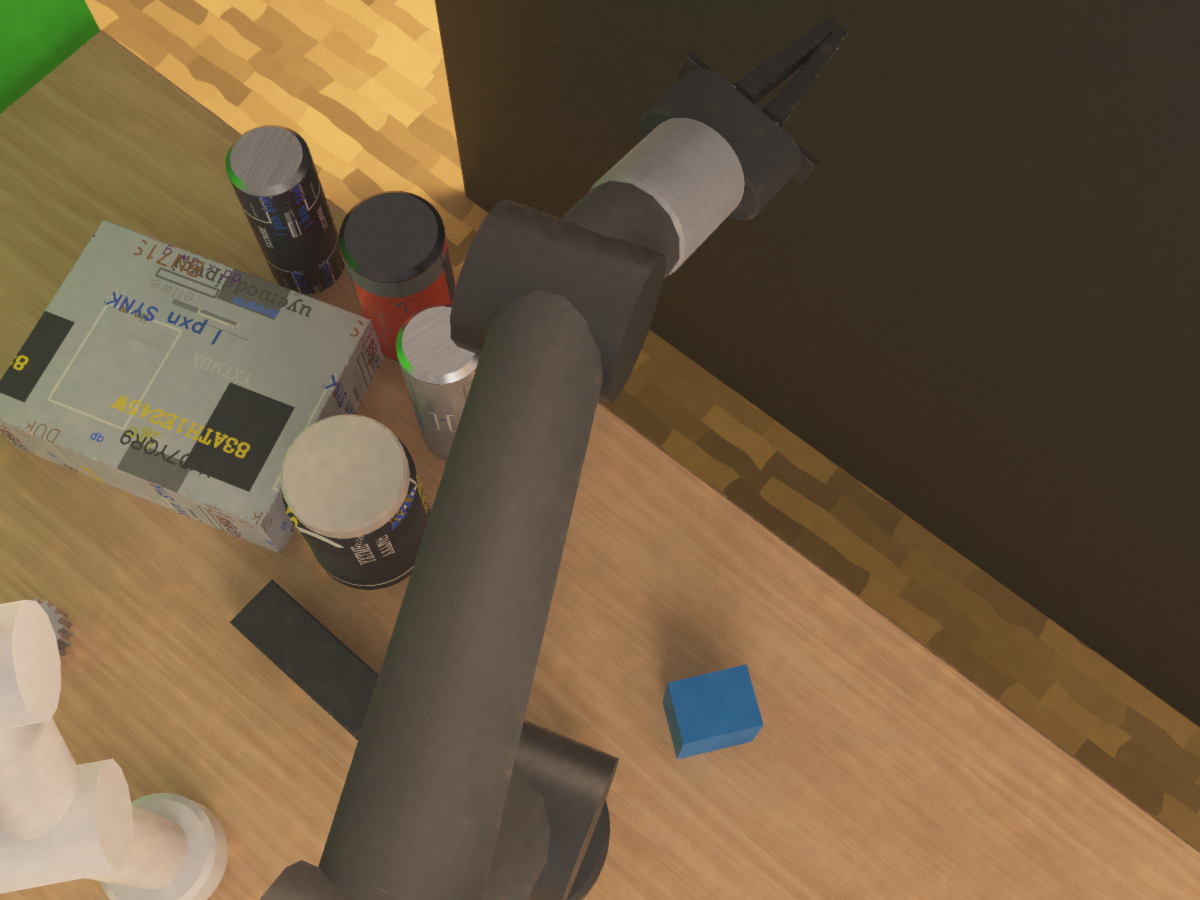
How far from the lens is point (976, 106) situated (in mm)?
955

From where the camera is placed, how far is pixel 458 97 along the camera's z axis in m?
1.52

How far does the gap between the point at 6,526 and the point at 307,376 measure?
0.23 meters

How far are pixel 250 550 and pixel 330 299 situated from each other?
19.1 centimetres

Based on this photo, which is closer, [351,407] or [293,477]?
[293,477]

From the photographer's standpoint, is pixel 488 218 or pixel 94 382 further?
pixel 94 382

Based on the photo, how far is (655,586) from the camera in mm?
842

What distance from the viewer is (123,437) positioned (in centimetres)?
81.4

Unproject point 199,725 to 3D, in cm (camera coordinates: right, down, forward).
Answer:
(-25.0, 17.2, 80.5)

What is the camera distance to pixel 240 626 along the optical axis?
0.80m

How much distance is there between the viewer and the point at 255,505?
798 millimetres

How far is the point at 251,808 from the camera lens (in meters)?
0.79

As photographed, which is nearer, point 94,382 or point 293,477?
point 293,477

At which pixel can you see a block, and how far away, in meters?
(712, 711), 0.753 meters

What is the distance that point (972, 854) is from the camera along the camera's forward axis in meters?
0.78

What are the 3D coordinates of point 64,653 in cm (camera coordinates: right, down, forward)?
(-34.0, 12.9, 81.9)

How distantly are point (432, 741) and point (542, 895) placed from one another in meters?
0.16

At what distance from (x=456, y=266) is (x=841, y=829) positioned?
107.3 cm

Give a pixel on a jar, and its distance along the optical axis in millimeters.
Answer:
[355,500], 739 millimeters
